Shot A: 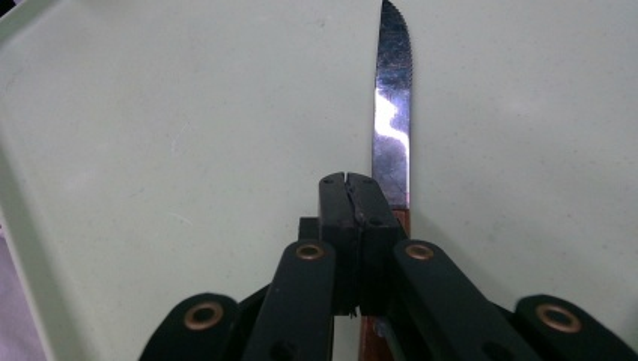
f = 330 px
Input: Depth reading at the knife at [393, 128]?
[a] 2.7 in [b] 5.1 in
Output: b
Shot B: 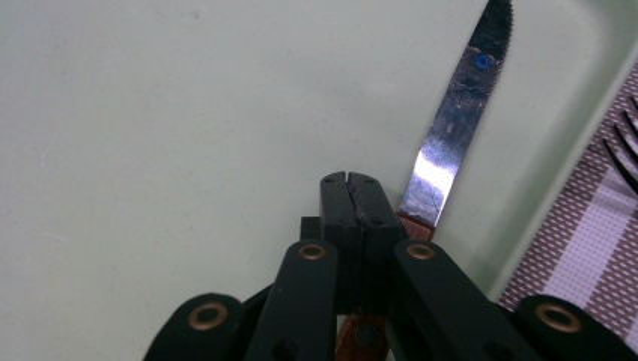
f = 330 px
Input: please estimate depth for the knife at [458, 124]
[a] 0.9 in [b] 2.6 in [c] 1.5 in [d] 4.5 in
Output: d
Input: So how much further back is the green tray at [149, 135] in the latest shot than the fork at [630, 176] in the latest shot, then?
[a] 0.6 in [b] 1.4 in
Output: b
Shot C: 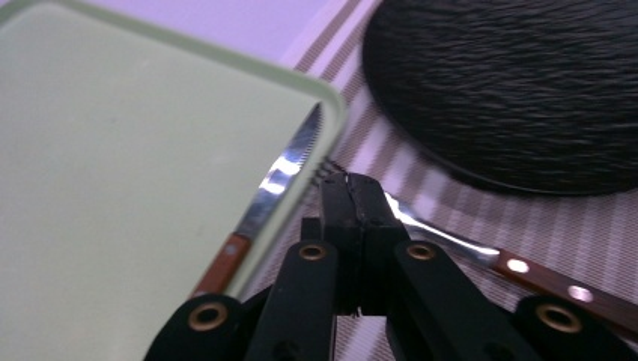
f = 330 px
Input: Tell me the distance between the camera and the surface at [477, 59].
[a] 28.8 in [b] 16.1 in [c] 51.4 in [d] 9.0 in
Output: d
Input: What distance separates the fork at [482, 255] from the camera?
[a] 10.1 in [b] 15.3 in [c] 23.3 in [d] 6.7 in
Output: d
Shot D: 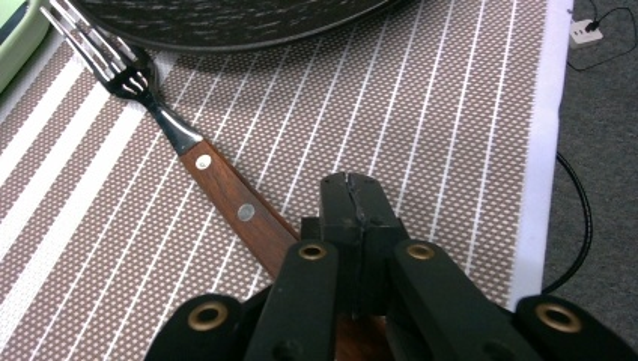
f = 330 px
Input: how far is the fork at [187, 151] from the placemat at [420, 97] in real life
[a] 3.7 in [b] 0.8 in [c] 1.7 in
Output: a
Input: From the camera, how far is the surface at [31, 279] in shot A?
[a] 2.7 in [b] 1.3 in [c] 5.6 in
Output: c
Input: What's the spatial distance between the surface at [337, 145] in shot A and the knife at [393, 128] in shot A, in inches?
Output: 0.9 in
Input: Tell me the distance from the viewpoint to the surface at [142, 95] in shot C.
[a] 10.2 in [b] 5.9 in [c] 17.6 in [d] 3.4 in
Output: a
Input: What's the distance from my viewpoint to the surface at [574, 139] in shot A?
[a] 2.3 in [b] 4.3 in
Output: b
